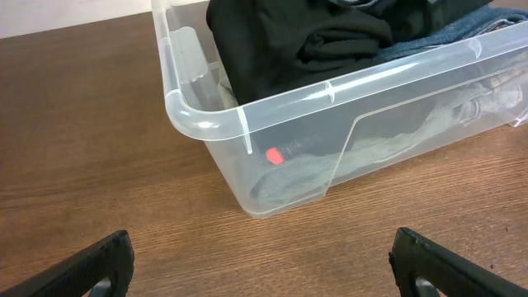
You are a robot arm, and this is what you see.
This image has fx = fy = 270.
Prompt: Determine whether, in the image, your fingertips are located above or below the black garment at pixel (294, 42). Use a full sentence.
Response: The fingertips appear below the black garment at pixel (294, 42) in the image.

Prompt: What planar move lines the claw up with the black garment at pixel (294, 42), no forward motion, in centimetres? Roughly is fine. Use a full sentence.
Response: In the wrist camera view, aligning the jaws with the black garment at pixel (294, 42) takes a move of 2 cm to the right and 6 cm up.

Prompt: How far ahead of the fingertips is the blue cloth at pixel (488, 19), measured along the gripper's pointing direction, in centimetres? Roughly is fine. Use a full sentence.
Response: The forward distance from the fingertips along the gripper's pointing direction to the blue cloth at pixel (488, 19) is 16 cm.

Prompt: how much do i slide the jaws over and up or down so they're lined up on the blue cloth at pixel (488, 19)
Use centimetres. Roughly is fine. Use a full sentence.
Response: The planar move that aligns the end effector with the blue cloth at pixel (488, 19) is 17 cm to the right and 7 cm up.

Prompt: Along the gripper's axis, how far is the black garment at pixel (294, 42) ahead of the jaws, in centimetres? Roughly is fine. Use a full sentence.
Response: Depth-wise, along the approach, the black garment at pixel (294, 42) lies in front of the fingers by 14 cm.

